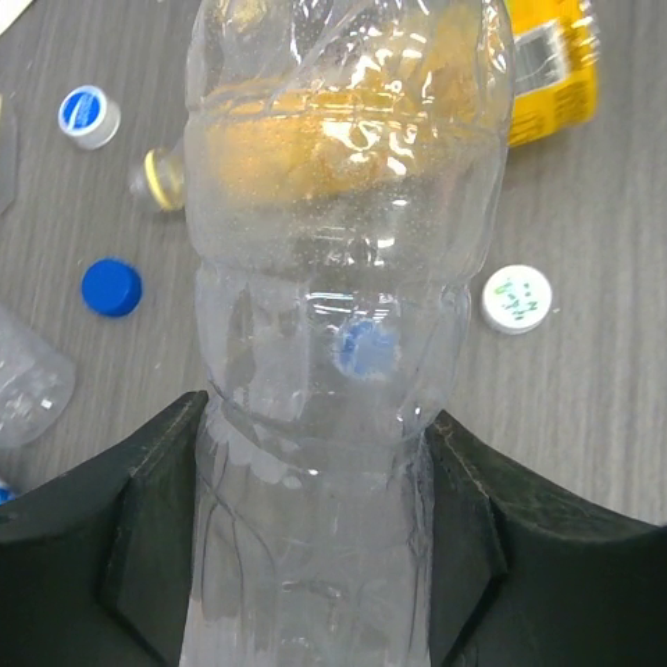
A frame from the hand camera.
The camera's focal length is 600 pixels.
From the look of it, the blue-and-white bottle cap seen at <88, 114> is 13.1 inches from the camera.
The blue-and-white bottle cap seen at <88, 114> is roughly 1.3 inches across.
The real-world distance between the blue-and-white bottle cap seen at <88, 114> and the blue cap seen at <113, 285> is approximately 4.0 inches.
